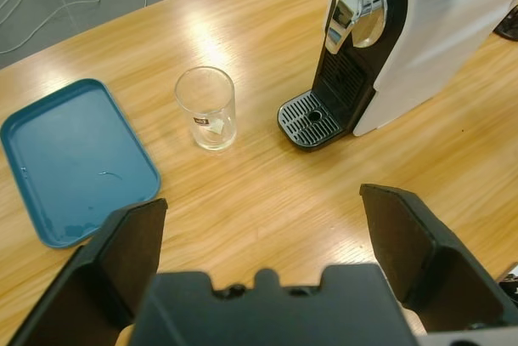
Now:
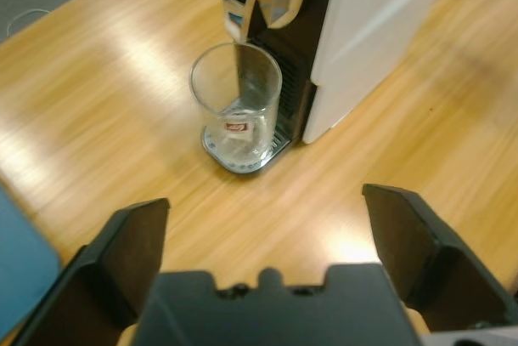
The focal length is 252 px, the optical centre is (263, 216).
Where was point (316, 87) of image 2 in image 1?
[375, 91]
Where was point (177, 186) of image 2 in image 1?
[249, 147]
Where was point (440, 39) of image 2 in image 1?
[484, 76]
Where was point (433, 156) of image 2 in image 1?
[454, 168]
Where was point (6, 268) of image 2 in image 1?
[118, 177]
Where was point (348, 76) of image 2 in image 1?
[400, 89]
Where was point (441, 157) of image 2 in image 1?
[461, 170]
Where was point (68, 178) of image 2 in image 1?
[172, 125]
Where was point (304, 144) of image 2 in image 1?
[353, 136]
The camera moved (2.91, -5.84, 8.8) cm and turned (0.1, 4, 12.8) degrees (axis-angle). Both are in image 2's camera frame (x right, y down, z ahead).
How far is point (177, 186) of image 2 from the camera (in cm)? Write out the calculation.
Match in image 1: (249, 147)
Lens distortion: small
Without the rotation = (249, 147) rotated by (-0.1, -4, -12.8) degrees = (216, 154)
Parallax in x = 216 − 177 = 39 px
Pixels from centre = 216 − 263 = -47 px
Depth = (focal length × move right − pixels from centre × move ahead) ÷ parallax = (252 × 2.91 − (-47) × 8.8) ÷ 39 = (733.32 − (-413.6)) ÷ 39 = 1146.92 ÷ 39 = 29.4 cm
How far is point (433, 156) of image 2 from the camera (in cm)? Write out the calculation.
Match in image 1: (454, 168)
Lens distortion: small
Without the rotation = (454, 168) rotated by (-0.1, -4, -12.8) degrees = (413, 133)
Parallax in y = 133 − 156 = -23 px
Pixels from centre = 133 − 216 = -83 px
Depth = (focal length × move down − pixels from centre × move ahead) ÷ parallax = (252 × (-5.84) − (-83) × 8.8) ÷ (-23) = (-1471.68 − (-730.4)) ÷ (-23) = -741.28 ÷ (-23) = 32.2 cm
